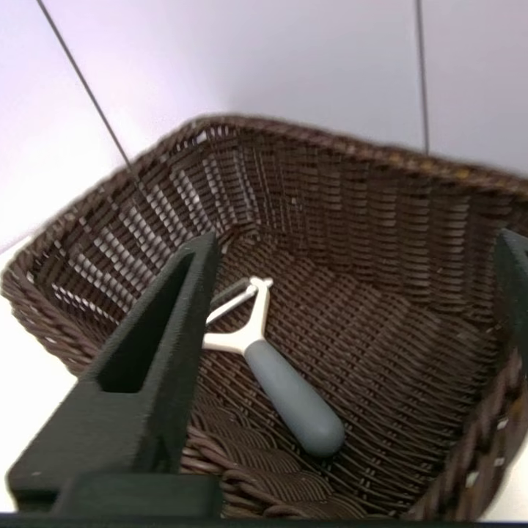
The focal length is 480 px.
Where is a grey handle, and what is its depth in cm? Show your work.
Position in the image: (307, 415)
Edge pixels: (276, 410), (310, 385)
Size in pixels = √((310 - 276)² + (410 - 385)²) = 42 px
True size ≈ 2.2 cm
Depth = focal length × true size / size in pixels = 480 × 2.2 / 42 = 25.1 cm
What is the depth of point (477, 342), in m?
0.29
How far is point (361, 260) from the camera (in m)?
0.33
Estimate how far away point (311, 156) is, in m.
0.31
